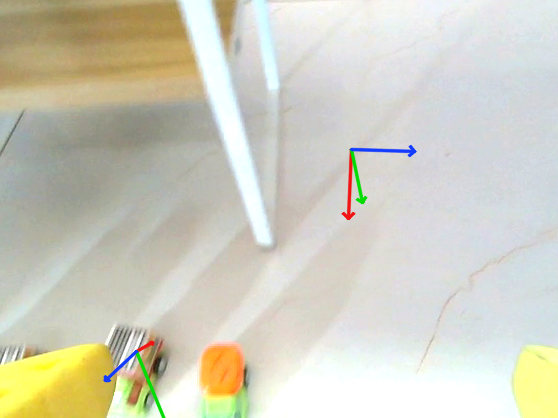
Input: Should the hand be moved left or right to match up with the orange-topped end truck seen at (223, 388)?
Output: Left!
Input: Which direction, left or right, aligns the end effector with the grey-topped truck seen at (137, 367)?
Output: left
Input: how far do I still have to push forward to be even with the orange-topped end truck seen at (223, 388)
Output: About 9.7 cm, forward only.
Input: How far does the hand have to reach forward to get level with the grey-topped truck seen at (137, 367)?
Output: 10.9 cm ahead.
